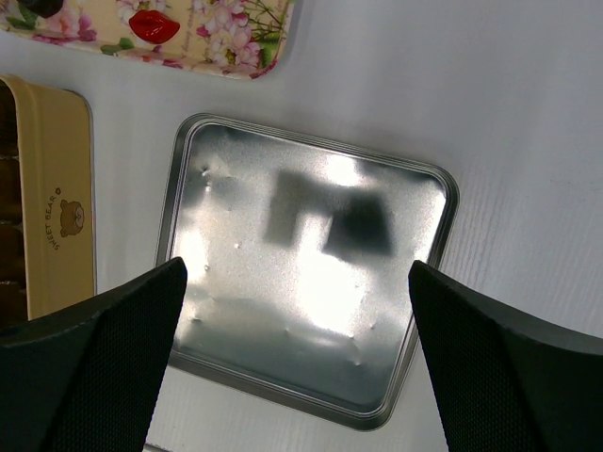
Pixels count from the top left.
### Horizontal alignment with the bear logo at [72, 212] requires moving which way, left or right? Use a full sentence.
For alignment with the bear logo at [72, 212], the direction of travel is left.

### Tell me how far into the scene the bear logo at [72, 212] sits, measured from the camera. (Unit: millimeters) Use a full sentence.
The camera is separated from the bear logo at [72, 212] by 256 millimetres.

